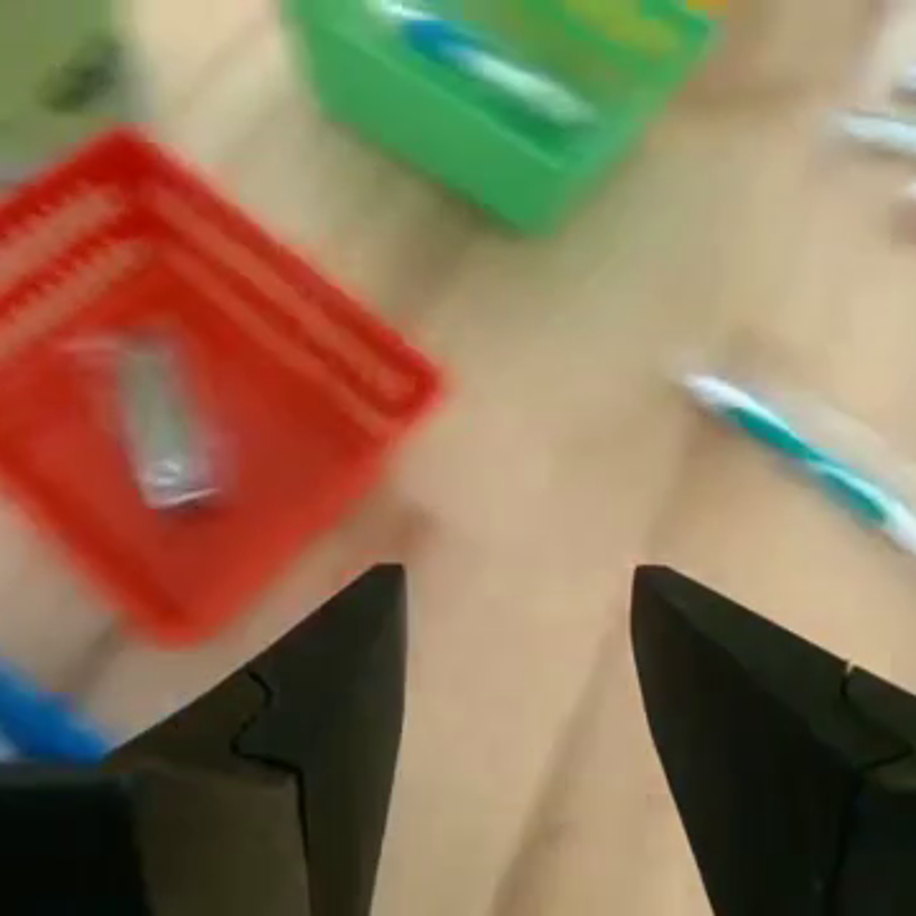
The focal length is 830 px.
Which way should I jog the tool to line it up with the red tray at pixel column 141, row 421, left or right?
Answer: To bring the tool in line with the red tray at pixel column 141, row 421, nudge it left.
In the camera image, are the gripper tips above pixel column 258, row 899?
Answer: Yes.
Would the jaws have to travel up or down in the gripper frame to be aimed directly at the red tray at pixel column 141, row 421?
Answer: To aim directly at the red tray at pixel column 141, row 421, the end effector must shift, in its own frame, down.
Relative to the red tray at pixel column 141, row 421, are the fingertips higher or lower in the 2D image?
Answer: The fingertips are lower in the 2D image.
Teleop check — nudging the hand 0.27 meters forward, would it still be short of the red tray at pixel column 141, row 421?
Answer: No
